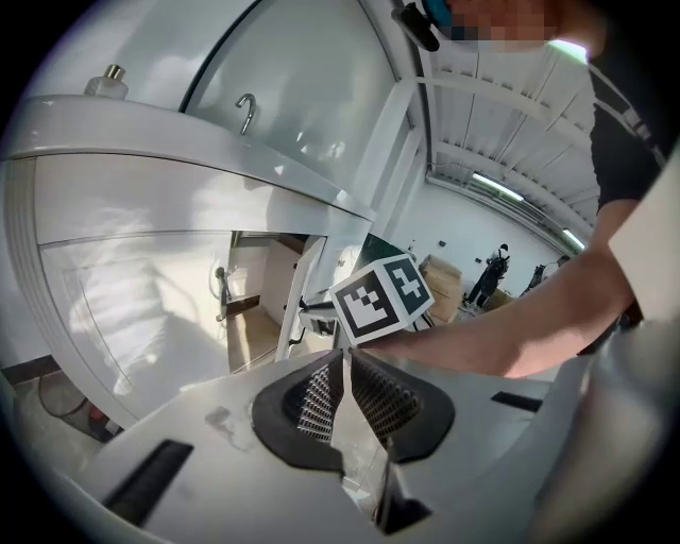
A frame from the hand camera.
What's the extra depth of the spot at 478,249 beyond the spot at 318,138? 265 cm
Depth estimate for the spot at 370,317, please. 14 cm
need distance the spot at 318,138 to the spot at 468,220 438 cm
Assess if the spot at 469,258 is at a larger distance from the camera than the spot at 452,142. yes
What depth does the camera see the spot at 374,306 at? 14 cm
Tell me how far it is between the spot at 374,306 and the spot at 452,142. 380 cm
